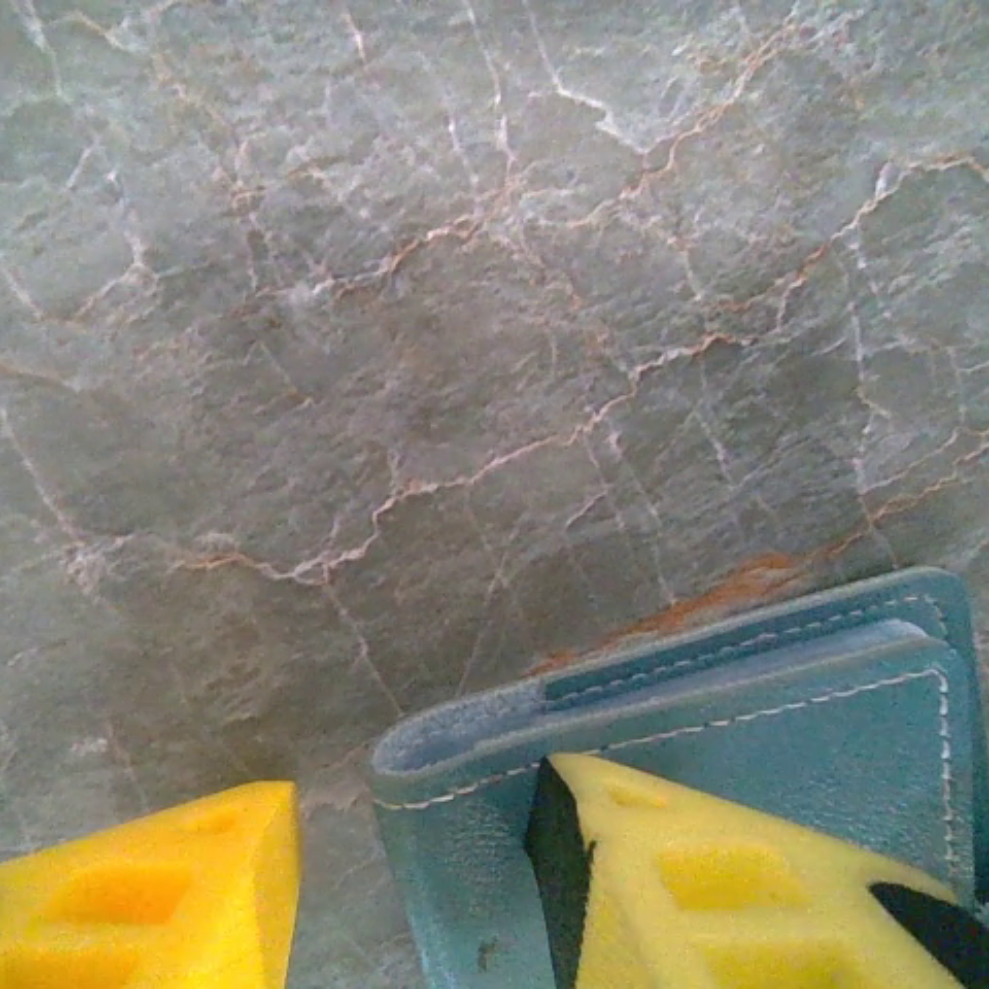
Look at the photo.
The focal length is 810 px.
Right or left: which way to slide the gripper toward the wallet?
Answer:
My answer: right.
